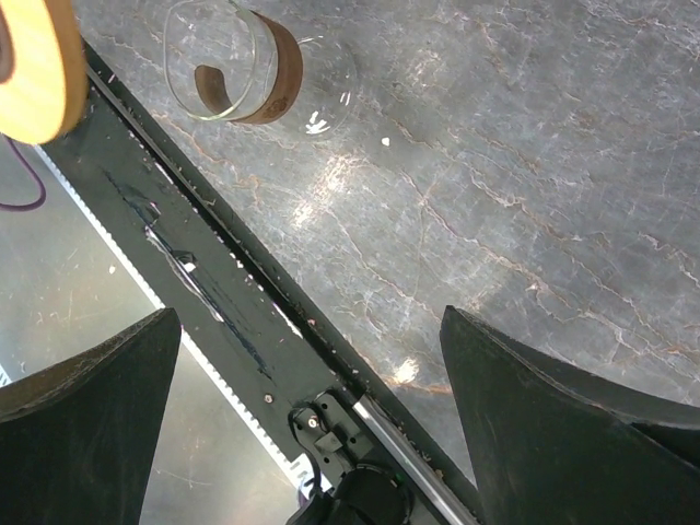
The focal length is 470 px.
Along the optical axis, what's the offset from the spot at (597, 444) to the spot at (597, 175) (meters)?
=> It's 0.258 metres deeper.
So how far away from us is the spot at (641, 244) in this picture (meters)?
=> 0.326 metres, roughly.
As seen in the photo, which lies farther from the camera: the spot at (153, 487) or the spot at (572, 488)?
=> The spot at (153, 487) is further.
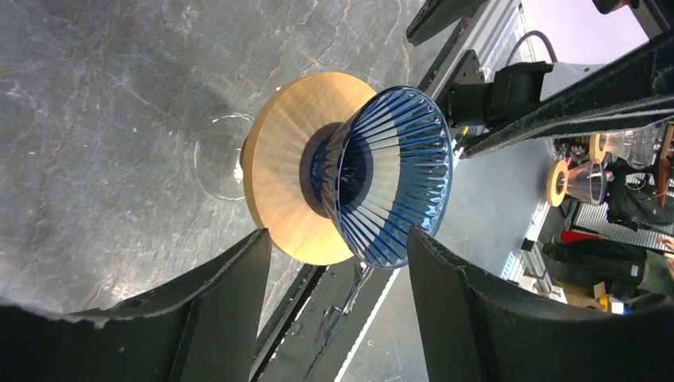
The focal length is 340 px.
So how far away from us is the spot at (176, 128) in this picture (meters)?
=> 0.284 metres, roughly.
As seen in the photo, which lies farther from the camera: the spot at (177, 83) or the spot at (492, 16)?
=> The spot at (492, 16) is further.
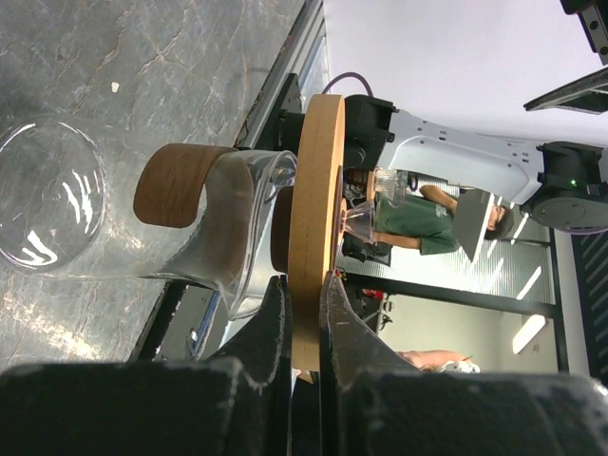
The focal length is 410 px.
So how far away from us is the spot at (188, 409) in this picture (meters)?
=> 0.031 metres, roughly.
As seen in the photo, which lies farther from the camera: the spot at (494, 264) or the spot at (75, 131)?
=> The spot at (494, 264) is further.
